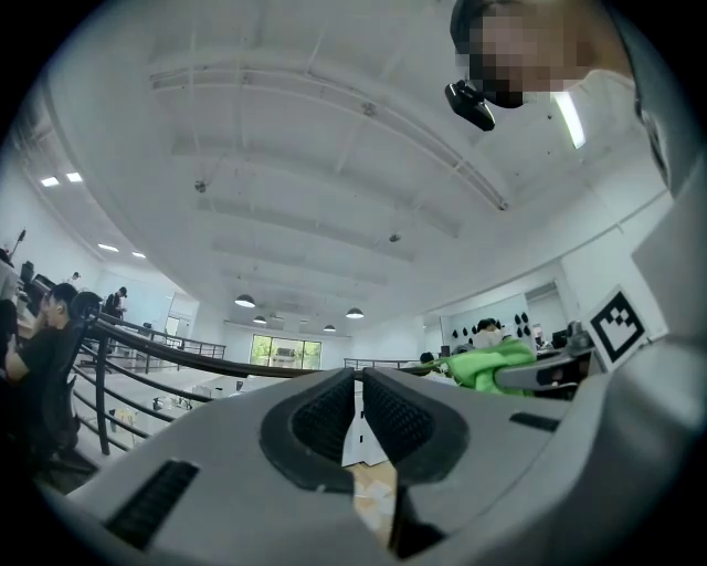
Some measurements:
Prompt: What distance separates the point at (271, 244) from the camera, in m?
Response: It's roughly 3.756m from the lens.

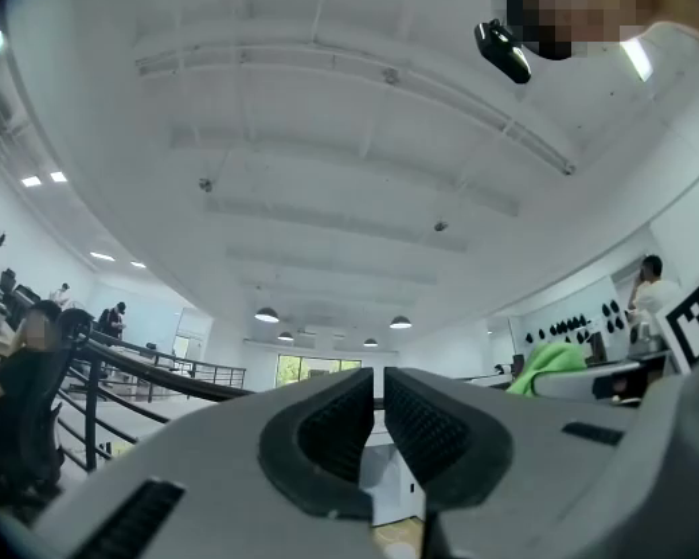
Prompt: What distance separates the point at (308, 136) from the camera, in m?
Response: It's roughly 2.184m from the lens.

